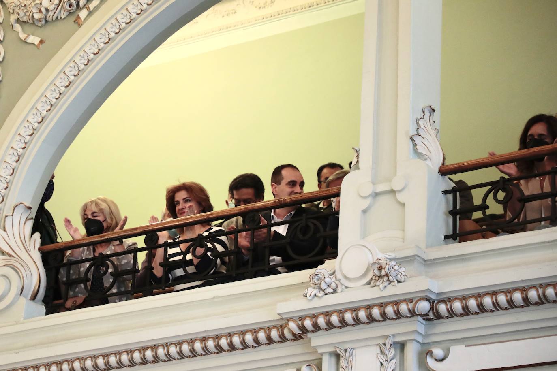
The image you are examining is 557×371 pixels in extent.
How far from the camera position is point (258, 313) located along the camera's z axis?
9.54 metres

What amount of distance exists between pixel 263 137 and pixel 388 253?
345 inches

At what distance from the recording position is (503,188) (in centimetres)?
898

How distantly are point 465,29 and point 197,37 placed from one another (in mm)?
4138

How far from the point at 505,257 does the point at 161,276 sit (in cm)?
341

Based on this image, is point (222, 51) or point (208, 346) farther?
point (222, 51)

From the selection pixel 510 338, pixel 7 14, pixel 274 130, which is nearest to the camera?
pixel 510 338

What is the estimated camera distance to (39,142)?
12.0 meters

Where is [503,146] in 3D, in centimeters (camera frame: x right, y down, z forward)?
(185, -32, 1470)

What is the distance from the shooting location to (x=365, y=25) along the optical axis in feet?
33.7

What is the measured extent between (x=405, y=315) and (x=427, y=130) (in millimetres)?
1355

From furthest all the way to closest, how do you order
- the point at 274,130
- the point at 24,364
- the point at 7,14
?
the point at 274,130
the point at 7,14
the point at 24,364

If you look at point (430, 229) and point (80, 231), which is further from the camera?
point (80, 231)

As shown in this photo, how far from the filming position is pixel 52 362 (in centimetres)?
1051

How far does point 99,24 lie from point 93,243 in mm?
1599

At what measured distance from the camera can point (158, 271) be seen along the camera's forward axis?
11595 millimetres

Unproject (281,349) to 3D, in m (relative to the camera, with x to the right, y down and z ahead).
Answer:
(0.02, 0.87, 9.51)

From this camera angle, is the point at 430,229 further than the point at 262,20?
No

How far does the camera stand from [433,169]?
30.4ft

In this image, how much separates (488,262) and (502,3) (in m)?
7.21

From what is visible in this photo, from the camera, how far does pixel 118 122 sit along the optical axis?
19137 mm

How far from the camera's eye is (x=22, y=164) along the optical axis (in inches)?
471

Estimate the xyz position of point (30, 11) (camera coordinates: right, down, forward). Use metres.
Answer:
(-1.77, -1.24, 12.75)
